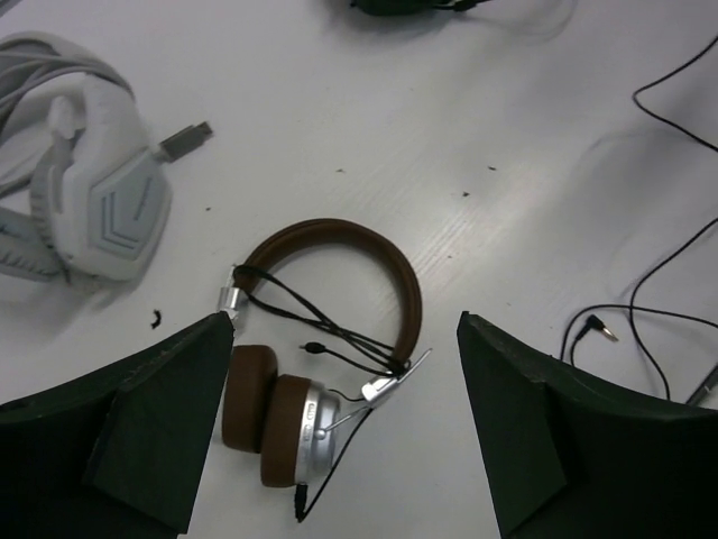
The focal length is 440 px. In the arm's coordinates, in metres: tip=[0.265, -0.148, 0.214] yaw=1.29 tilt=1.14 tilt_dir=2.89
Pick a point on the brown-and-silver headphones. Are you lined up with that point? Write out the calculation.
Brown-and-silver headphones: pixel (283, 418)
Spot straight below the gripper: (371, 362)
Error right in the picture ≈ -0.055 m
Error up in the picture ≈ -0.039 m
Picture right, in the arm's axes = (cos(yaw), sin(yaw)) = (cos(1.29), sin(1.29)) = (0.277, 0.961)
Picture up, in the arm's axes = (-sin(yaw), cos(yaw)) = (-0.961, 0.277)
Move = error right · picture right + error up · picture up = -0.055 · (0.277, 0.961) + (-0.039) · (-0.961, 0.277) = (0.022, -0.064) m
New position = tip + move = (0.265, -0.148) + (0.022, -0.064) = (0.287, -0.212) m
Distance to move = √(0.022² + (-0.064)²) = 0.068 m
Lined up (within 0.02 m)? 0.068 ≥ 0.02, so no
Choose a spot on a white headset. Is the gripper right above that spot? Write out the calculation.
White headset: pixel (101, 195)
Spot straight below the gripper: (371, 362)
Error right in the picture ≈ -0.188 m
Error up in the picture ≈ 0.114 m
Picture right, in the arm's axes = (cos(yaw), sin(yaw)) = (cos(1.29), sin(1.29)) = (0.277, 0.961)
Picture up, in the arm's axes = (-sin(yaw), cos(yaw)) = (-0.961, 0.277)
Move = error right · picture right + error up · picture up = -0.188 · (0.277, 0.961) + 0.114 · (-0.961, 0.277) = (-0.162, -0.149) m
New position = tip + move = (0.265, -0.148) + (-0.162, -0.149) = (0.103, -0.297) m
Distance to move = √((-0.162)² + (-0.149)²) = 0.220 m
Lined up (within 0.02 m)? 0.220 ≥ 0.02, so no
